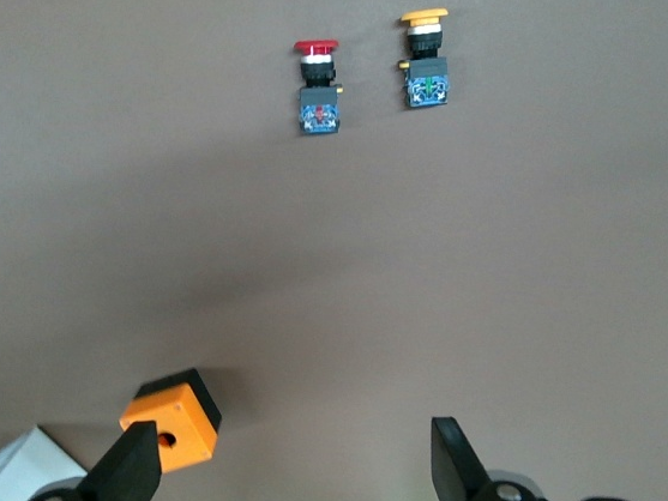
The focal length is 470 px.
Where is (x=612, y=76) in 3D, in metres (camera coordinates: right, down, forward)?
(0.257, -0.161, 0.432)

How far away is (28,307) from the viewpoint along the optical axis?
0.492 m

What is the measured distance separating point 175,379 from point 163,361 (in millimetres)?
25

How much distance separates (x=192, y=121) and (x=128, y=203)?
106 mm

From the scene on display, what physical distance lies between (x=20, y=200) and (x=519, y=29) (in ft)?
1.646

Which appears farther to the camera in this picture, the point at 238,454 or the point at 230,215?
the point at 238,454

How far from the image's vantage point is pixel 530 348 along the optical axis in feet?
1.731

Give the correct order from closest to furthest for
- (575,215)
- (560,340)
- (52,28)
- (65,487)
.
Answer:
1. (65,487)
2. (52,28)
3. (575,215)
4. (560,340)

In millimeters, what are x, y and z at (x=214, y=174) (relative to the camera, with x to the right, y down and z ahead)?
(-117, -74, 451)

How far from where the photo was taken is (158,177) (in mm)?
451

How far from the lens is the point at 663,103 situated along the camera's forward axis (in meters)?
0.442

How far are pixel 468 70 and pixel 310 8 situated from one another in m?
0.152

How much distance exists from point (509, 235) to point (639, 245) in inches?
5.56

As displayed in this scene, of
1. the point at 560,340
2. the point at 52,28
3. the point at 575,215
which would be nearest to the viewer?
the point at 52,28

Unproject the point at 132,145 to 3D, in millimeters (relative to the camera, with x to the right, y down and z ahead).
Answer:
(-193, -100, 440)

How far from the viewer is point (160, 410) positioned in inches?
18.40

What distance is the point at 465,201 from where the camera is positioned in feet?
1.537

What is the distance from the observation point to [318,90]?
40.4 centimetres

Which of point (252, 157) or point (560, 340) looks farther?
point (560, 340)

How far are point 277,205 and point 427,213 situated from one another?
151 mm

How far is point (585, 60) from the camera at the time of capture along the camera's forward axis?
1.402 feet

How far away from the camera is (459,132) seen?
1.462ft

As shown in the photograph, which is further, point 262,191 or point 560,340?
point 560,340
